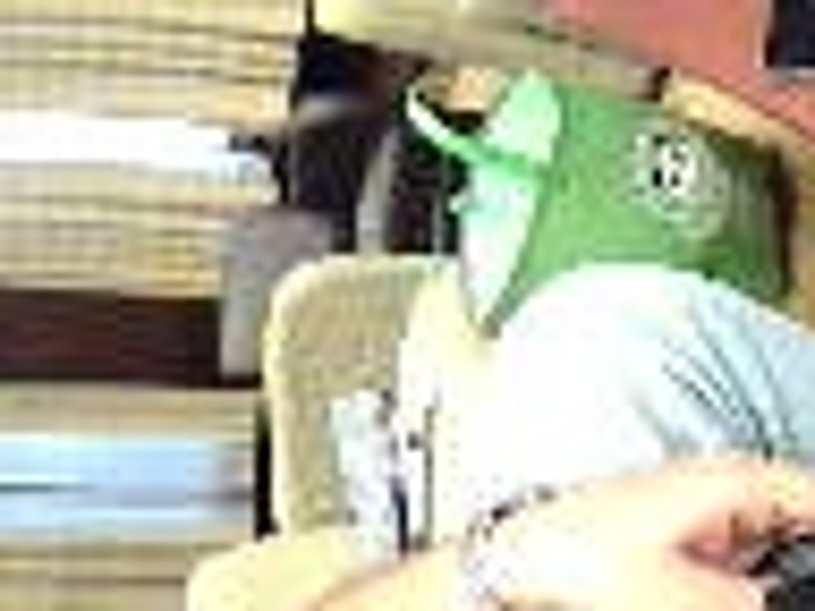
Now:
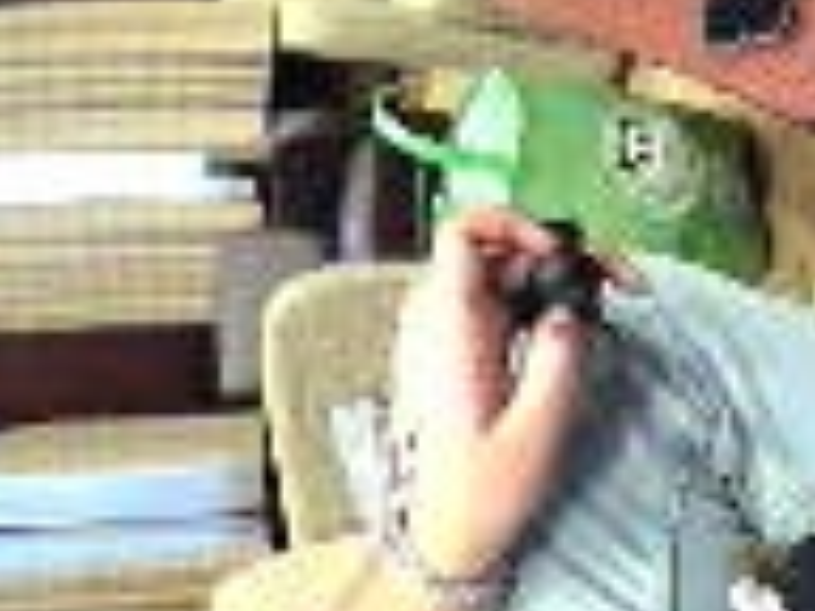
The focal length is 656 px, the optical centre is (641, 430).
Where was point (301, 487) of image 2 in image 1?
[293, 474]
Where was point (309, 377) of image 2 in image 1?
[312, 364]
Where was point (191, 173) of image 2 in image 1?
[210, 147]
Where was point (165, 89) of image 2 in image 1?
[192, 59]
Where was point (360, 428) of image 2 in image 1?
[360, 420]
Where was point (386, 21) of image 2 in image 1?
[424, 13]
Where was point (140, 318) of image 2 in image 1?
[145, 287]
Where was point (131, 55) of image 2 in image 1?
[161, 22]
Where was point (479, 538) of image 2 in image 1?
moved
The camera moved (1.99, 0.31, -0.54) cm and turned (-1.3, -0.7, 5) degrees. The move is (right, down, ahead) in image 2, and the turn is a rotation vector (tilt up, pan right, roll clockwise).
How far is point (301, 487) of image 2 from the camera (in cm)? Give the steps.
In image 1: (293, 474)
Lens distortion: too large to triangulate
Estimated depth ≈ 113.2 cm
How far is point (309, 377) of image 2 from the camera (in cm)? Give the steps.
In image 1: (312, 364)
Lens distortion: too large to triangulate
Estimated depth ≈ 102.9 cm
